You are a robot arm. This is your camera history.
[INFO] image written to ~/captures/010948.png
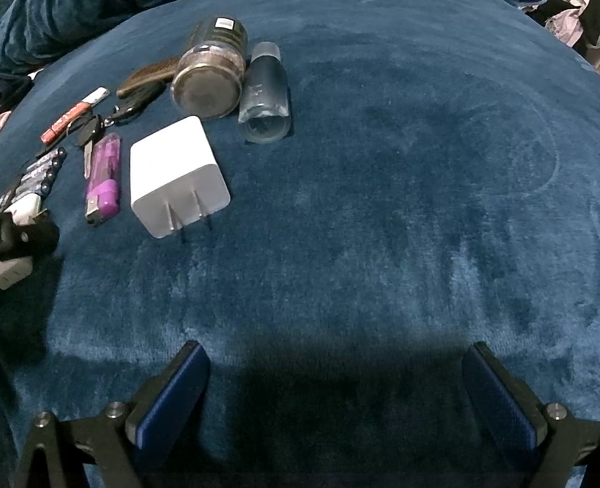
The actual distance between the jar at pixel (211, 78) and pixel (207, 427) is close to 0.169 m.
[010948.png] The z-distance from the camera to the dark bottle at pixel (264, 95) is 0.145 m.
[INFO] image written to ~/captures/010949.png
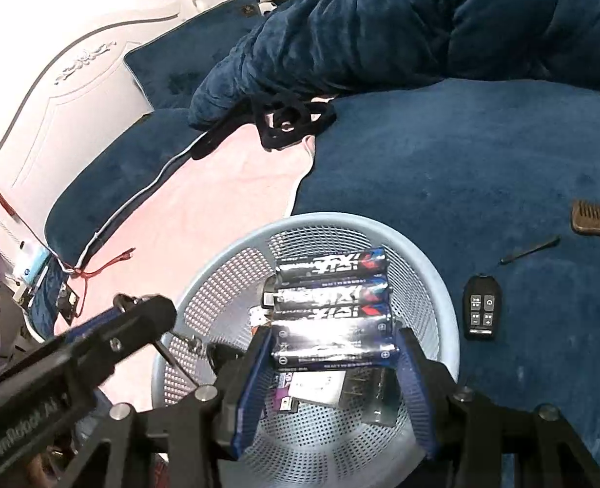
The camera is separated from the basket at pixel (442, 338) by 0.162 m.
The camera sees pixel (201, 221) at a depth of 0.507 m.
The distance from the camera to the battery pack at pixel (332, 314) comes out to 0.113 m.
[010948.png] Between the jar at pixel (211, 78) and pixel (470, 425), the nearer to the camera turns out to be pixel (470, 425).
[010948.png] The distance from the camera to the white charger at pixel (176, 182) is 0.114 m.
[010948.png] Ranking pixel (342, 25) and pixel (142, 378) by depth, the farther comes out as pixel (342, 25).
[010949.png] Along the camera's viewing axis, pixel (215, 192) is 0.562 m out.
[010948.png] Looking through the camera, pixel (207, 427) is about 0.088 m away.
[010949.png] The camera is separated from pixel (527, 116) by 0.367 m.
